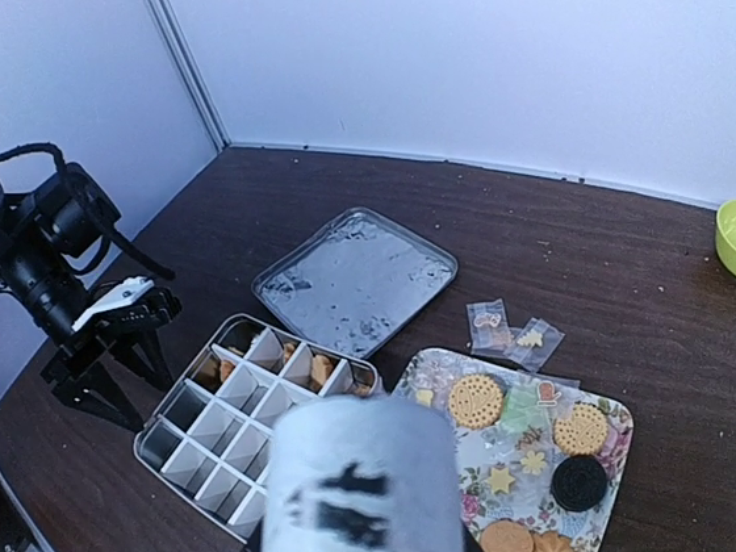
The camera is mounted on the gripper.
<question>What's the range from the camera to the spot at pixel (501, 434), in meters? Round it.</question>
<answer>0.35 meters</answer>
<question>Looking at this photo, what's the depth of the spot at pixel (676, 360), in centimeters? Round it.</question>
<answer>35 centimeters</answer>
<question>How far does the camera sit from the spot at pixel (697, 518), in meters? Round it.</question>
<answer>0.26 meters</answer>
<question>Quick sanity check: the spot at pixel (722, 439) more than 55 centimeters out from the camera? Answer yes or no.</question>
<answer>no</answer>
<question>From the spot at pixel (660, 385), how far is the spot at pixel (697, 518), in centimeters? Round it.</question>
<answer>13 centimeters</answer>
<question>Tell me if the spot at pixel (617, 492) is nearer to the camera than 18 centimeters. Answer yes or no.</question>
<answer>no</answer>
